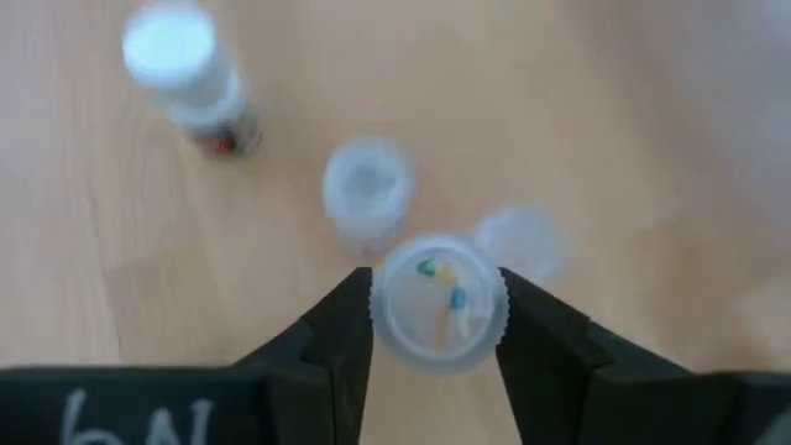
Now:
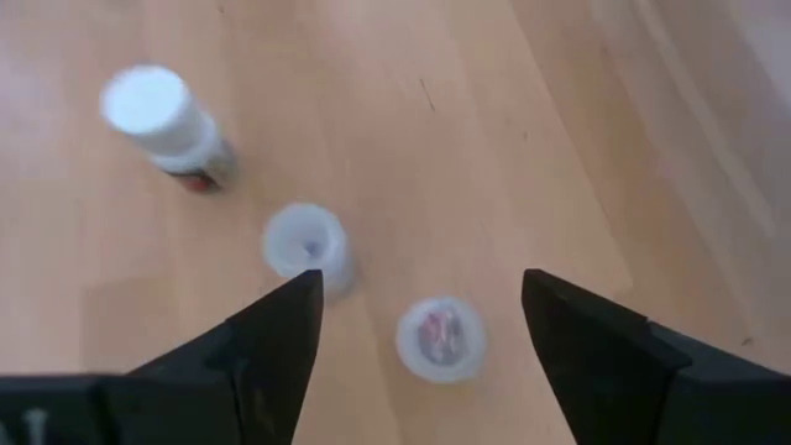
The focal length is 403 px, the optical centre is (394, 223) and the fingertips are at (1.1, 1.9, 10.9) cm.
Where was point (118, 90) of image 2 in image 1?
[141, 33]
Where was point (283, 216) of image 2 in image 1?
[340, 155]
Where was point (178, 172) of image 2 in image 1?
[207, 125]
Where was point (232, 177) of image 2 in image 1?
[255, 138]
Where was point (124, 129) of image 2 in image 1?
[147, 74]
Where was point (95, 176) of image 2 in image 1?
[101, 154]
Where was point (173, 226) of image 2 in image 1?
[196, 198]
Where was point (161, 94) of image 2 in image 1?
[188, 36]
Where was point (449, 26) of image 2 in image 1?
out of view
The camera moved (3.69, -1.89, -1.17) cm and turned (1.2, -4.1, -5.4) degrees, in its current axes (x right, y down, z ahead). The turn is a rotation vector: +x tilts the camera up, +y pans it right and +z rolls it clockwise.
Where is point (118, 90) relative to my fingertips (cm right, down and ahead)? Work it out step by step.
Match in image 1: (141, 33)
Lens distortion: small
With the camera's turn undone = (141, 33) rotated by (-1.2, 4.1, 5.4) degrees = (199, 30)
Disparity in x = 199 - 118 = 81 px
Pixels from centre = 199 - 394 = -195 px
Depth = (focal length * move right - pixels from centre * move ahead) / disparity = (403 * 3.69 - (-195) * (-1.17)) / 81 = (1487.07 - 228.15) / 81 = 1258.92 / 81 = 15.5 cm
Right of the camera = (x - centre x) * depth / focal length = (118 - 394) * 15.5 / 403 = -10.6 cm
Down from the camera = (y - centre y) * depth / focal length = (90 - 223) * 15.5 / 403 = -5.1 cm
Offset = (right, down, depth) - fingertips = (-10.6, -5.1, 15.5) - (1.1, 1.9, 10.9) = (-11.7, -7.0, 4.6) cm
Is that point where the fingertips would close? no
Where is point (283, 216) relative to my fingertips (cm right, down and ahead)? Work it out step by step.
Match in image 1: (340, 155)
Lens distortion: small
With the camera's turn undone = (340, 155) rotated by (-1.2, 4.1, 5.4) degrees = (375, 161)
Disparity in x = 375 - 283 = 92 px
Pixels from centre = 375 - 394 = -19 px
Depth = (focal length * move right - pixels from centre * move ahead) / disparity = (403 * 3.69 - (-19) * (-1.17)) / 92 = (1487.07 - 22.23) / 92 = 1464.84 / 92 = 15.9 cm
Right of the camera = (x - centre x) * depth / focal length = (283 - 394) * 15.9 / 403 = -4.4 cm
Down from the camera = (y - centre y) * depth / focal length = (216 - 223) * 15.9 / 403 = -0.3 cm
Offset = (right, down, depth) - fingertips = (-4.4, -0.3, 15.9) - (1.1, 1.9, 10.9) = (-5.5, -2.2, 5.0) cm
Is that point where the fingertips would close? no
